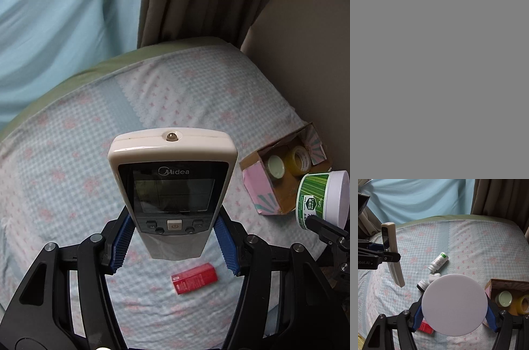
- Looking at this photo, is the white pill bottle at 438,262 farther from the camera than the pale-lidded jar at 503,298?
- Yep.
- Looking at this photo, is the white-lidded round tub at 454,304 farther from the camera than the spot at pixel 521,223?
- Nope.
- Looking at this photo, is the dark jar at 422,285 farther from the camera than the spot at pixel 440,233?
- Nope.
- Looking at this photo, is the checked bedsheet at 483,247 farther from the camera than the yellow tape roll at 526,304?
- Yep.
